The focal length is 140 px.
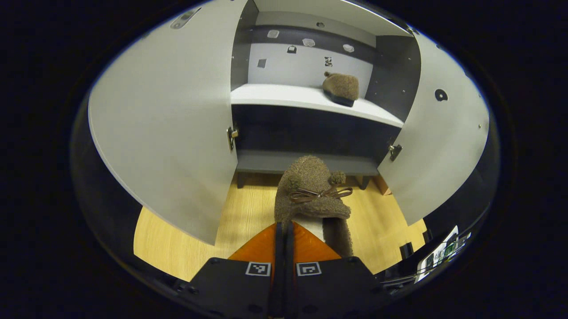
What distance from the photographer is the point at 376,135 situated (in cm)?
44.3

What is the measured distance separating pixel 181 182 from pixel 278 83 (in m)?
0.502

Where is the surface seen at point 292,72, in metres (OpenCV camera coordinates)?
(0.032, -0.374, 0.432)

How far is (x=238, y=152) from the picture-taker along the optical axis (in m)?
0.416

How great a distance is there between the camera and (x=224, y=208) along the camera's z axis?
15.44 inches

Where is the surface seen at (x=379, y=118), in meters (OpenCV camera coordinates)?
(0.241, -0.122, 0.286)

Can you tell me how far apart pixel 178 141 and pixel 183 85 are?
6.9 cm

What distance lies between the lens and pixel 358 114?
0.930ft

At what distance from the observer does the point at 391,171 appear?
34.2 centimetres

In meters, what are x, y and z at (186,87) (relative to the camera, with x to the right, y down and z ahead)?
(-0.106, -0.091, 0.107)

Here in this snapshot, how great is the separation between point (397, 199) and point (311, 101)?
1.263ft

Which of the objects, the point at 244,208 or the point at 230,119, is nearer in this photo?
the point at 230,119

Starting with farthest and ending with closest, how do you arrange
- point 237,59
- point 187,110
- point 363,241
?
point 363,241
point 237,59
point 187,110

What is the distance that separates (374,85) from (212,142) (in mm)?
599

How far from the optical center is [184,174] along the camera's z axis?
0.136m

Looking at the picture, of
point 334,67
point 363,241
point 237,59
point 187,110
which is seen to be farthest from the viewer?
point 334,67

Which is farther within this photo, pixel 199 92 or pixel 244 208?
pixel 244 208

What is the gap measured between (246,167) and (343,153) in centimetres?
32.5

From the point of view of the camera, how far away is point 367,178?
0.481 meters

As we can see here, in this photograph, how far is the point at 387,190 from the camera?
459 millimetres

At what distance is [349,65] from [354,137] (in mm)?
360

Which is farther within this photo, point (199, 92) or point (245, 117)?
point (245, 117)

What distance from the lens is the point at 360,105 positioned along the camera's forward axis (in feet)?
1.151
